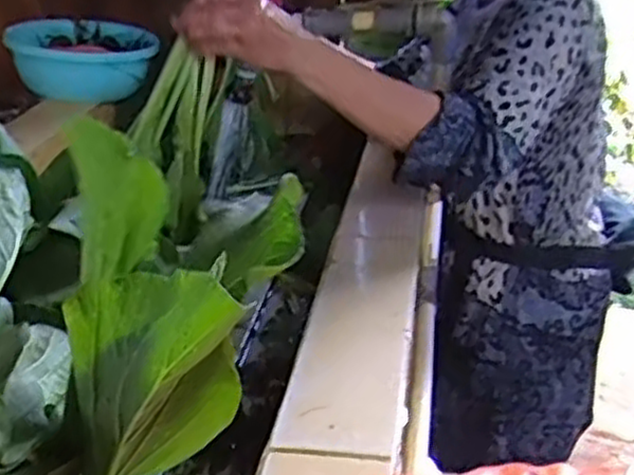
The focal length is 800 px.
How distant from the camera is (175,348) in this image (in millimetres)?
378

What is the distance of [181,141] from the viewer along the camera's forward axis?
852mm

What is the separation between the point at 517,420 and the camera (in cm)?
120.2

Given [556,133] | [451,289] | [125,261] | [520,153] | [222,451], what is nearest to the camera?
[125,261]

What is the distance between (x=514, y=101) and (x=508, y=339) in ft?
1.242

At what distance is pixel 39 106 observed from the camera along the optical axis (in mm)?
1536

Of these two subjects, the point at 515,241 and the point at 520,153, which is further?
the point at 515,241

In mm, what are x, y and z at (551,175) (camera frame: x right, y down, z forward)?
(306, -80, 1087)

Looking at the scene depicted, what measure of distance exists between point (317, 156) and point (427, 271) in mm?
503

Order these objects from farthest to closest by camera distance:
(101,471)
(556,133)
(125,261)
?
(556,133), (125,261), (101,471)

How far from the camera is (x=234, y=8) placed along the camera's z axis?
784mm

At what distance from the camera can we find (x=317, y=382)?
0.665 metres

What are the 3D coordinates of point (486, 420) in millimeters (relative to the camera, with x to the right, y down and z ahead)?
(255, 278, 1220)

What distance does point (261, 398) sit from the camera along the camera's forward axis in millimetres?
903

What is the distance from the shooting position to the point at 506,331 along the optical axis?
1146 mm

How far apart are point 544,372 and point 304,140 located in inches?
26.87

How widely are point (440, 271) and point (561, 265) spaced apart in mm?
162

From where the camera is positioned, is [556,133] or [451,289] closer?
[556,133]

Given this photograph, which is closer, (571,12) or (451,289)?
(571,12)

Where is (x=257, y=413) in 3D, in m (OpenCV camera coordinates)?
(-0.066, 0.197, 0.884)

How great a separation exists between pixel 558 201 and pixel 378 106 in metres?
0.368

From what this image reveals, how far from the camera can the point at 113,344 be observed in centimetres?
39.5

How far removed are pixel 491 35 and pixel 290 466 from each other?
25.11 inches
